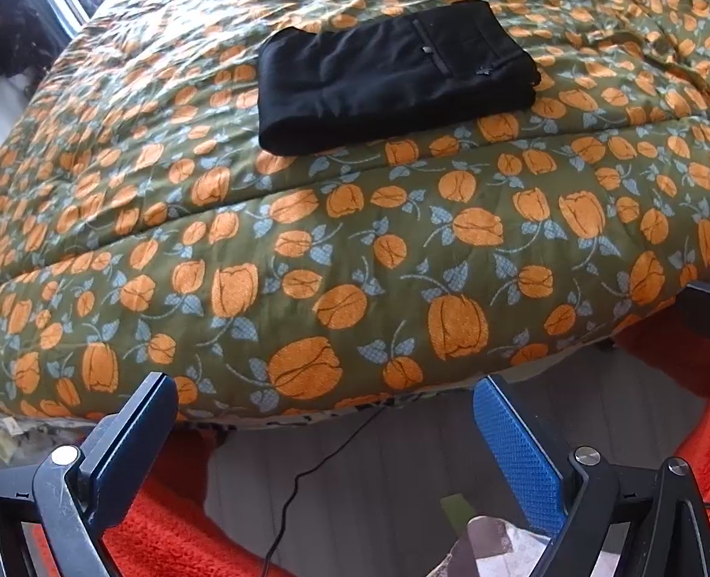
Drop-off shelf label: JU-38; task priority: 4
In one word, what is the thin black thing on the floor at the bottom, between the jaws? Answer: Cable
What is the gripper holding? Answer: The gripper isn't holding anything; its jaws are open and empty.
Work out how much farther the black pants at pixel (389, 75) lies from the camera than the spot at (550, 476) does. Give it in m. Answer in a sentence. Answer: It's 0.298 m deeper.
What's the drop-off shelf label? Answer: The drop-off shelf label is JU-38.
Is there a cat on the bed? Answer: No, there is no cat on the bed.
